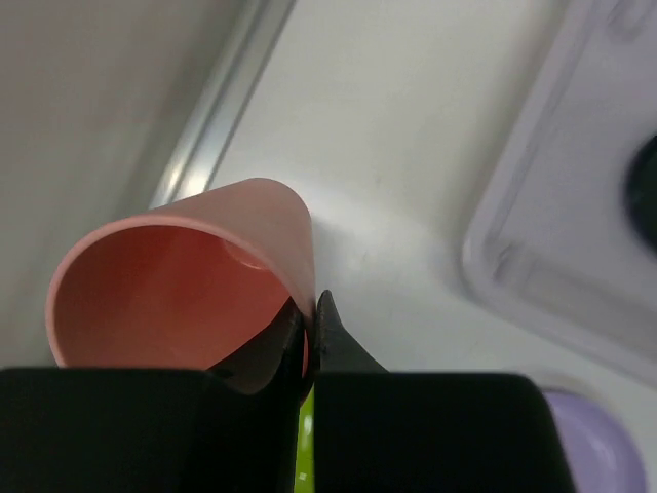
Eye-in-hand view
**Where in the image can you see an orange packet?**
I can't tell, because I don't see any orange packet.

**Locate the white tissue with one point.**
This photo doesn't show any white tissue.

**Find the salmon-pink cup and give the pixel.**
(175, 289)

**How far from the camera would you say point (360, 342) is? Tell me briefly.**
About 40.9 cm from the camera.

